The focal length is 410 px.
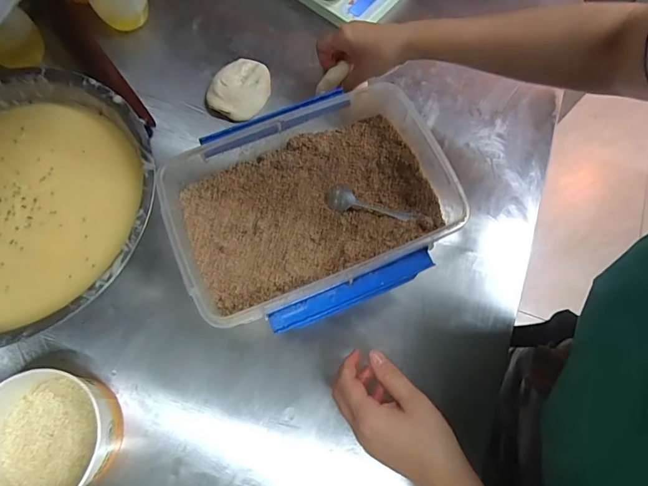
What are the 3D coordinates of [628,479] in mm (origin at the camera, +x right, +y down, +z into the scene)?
(158, 122, 212)

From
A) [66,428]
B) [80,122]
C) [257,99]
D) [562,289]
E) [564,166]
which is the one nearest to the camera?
[66,428]

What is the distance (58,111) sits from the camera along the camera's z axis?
507 millimetres

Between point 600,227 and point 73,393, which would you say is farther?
point 600,227

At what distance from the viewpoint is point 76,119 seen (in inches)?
19.89

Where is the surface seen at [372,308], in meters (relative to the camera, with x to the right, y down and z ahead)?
(0.059, 0.079, 0.494)

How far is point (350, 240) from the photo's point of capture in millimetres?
473

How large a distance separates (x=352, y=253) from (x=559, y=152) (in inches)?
57.12

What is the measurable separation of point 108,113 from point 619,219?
161.7cm

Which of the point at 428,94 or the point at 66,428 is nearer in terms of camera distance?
the point at 66,428

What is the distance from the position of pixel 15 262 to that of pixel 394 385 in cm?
42.4

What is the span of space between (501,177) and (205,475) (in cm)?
51.0

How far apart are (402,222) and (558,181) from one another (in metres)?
1.347

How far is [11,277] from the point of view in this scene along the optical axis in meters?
0.444

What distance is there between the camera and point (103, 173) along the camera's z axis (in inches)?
18.96

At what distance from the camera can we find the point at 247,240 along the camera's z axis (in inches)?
18.64

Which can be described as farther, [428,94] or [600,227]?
[600,227]

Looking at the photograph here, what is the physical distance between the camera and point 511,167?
0.559 m

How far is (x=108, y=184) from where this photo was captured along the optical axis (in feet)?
1.571

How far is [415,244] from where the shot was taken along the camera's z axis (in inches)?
17.00

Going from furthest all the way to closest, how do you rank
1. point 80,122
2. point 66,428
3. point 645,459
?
1. point 80,122
2. point 66,428
3. point 645,459

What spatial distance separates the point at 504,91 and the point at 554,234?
106.5 centimetres

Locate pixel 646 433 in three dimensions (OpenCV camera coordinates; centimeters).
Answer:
(16.3, 9.7, 20.7)
